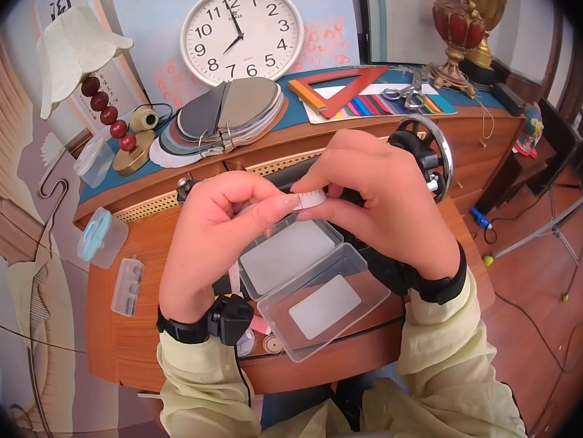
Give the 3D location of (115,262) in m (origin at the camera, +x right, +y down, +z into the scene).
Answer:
(-0.451, 0.112, 0.433)

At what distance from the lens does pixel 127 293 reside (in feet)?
1.214

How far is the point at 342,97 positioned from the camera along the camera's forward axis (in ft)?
1.425

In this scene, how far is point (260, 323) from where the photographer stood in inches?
13.26

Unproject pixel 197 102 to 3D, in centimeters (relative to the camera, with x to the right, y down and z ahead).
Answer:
(-22.7, -28.3, 45.3)

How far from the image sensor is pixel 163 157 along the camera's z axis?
1.412 ft

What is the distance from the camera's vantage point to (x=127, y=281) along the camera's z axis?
383mm

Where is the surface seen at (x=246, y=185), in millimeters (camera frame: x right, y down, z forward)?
(-33, -25, 164)

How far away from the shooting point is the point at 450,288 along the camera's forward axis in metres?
0.150

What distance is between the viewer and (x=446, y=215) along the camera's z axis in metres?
0.378

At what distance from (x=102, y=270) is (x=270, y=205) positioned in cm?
57.8

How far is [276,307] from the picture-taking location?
0.346 meters

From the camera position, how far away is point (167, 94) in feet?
1.669

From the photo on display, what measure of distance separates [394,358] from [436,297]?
0.652ft
